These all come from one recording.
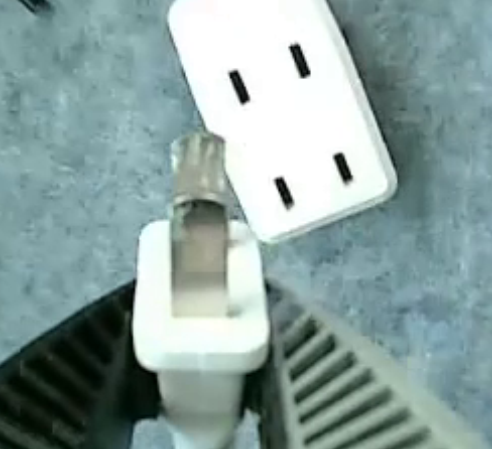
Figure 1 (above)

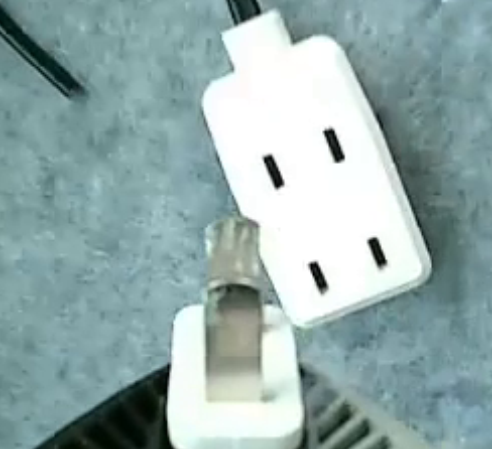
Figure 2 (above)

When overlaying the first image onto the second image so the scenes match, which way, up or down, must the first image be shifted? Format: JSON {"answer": "down"}
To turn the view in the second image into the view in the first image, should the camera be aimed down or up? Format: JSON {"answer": "down"}
